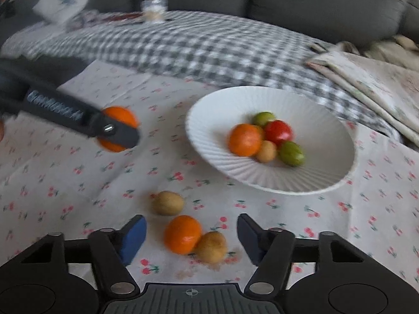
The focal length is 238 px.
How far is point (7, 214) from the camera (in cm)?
22.0
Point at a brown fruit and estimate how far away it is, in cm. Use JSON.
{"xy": [211, 246], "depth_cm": 18.3}
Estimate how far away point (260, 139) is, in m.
0.254
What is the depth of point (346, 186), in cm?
25.0
